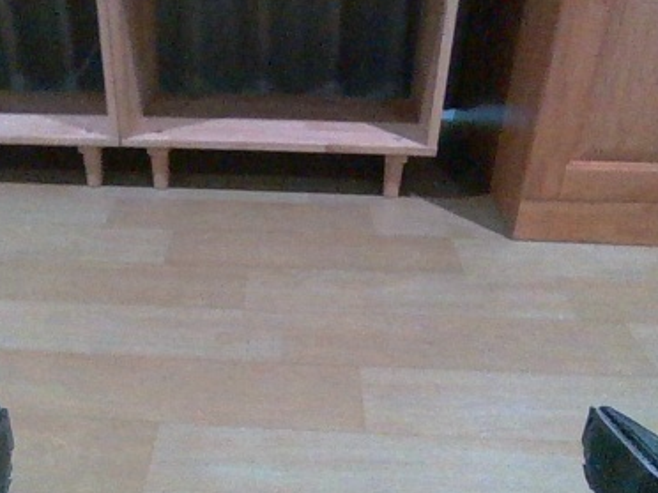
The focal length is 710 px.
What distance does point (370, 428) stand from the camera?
83.7cm

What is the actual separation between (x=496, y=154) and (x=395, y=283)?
383 mm

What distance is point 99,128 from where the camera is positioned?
1354 millimetres

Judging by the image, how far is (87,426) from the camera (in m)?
0.796

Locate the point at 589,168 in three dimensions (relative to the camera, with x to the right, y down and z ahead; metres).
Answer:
(0.420, -0.125, 1.213)

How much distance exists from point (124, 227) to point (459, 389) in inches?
25.43

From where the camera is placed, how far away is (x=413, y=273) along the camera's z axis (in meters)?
1.146

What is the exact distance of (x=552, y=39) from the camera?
112.0 centimetres

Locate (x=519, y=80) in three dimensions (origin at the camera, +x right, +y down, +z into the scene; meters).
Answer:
(0.314, -0.278, 1.241)

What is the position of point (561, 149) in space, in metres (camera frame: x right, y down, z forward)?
(0.370, -0.155, 1.196)

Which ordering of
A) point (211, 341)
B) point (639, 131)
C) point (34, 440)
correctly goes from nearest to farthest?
point (34, 440)
point (211, 341)
point (639, 131)

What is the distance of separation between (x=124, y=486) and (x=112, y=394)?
0.496 feet

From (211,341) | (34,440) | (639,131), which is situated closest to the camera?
(34,440)

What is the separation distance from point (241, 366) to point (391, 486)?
0.843ft

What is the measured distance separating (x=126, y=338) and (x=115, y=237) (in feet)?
0.958

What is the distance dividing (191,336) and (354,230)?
0.406m

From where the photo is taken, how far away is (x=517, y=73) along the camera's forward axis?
4.097 feet

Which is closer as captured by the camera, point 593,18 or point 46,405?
point 46,405

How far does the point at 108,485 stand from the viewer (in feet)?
2.377

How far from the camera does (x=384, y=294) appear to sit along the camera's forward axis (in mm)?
1085

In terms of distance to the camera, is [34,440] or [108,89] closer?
[34,440]

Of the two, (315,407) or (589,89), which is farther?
(589,89)

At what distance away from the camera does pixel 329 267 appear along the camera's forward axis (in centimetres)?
114.2
